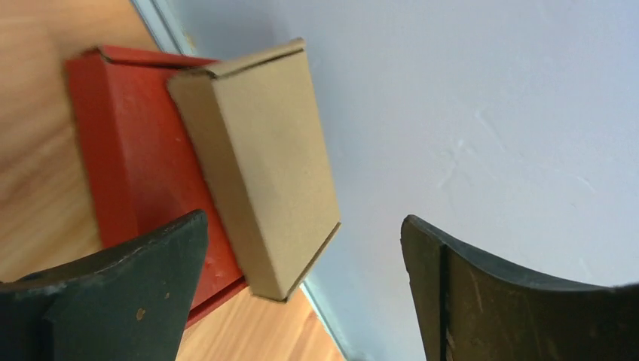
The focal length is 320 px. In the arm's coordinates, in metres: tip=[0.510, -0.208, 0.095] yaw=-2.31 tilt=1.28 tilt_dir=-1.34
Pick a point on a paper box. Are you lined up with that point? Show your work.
Paper box: pixel (260, 165)
Spot straight below the gripper: (257, 215)
Error right in the picture ≈ -0.001 m
Error up in the picture ≈ 0.025 m
Picture right, in the arm's axes = (cos(yaw), sin(yaw)) = (cos(-2.31), sin(-2.31)) = (-0.674, -0.739)
Picture up, in the arm's axes = (-sin(yaw), cos(yaw)) = (0.739, -0.674)
Move = error right · picture right + error up · picture up = -0.001 · (-0.674, -0.739) + 0.025 · (0.739, -0.674) = (0.019, -0.016) m
Target = tip + move = (0.510, -0.208) + (0.019, -0.016) = (0.529, -0.224) m
Length of the move = √(0.019² + (-0.016)²) = 0.025 m
Lined up (within 0.02 m)? 0.025 ≥ 0.02, so no
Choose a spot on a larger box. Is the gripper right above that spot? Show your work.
Larger box: pixel (120, 143)
Spot straight below the gripper: (257, 215)
Error right in the picture ≈ -0.056 m
Error up in the picture ≈ 0.032 m
Picture right, in the arm's axes = (cos(yaw), sin(yaw)) = (cos(-2.31), sin(-2.31)) = (-0.674, -0.739)
Picture up, in the arm's axes = (-sin(yaw), cos(yaw)) = (0.739, -0.674)
Move = error right · picture right + error up · picture up = -0.056 · (-0.674, -0.739) + 0.032 · (0.739, -0.674) = (0.061, 0.020) m
Target = tip + move = (0.510, -0.208) + (0.061, 0.020) = (0.571, -0.188) m
Length of the move = √(0.061² + 0.020²) = 0.064 m
Lined up (within 0.02 m)? 0.064 ≥ 0.02, so no
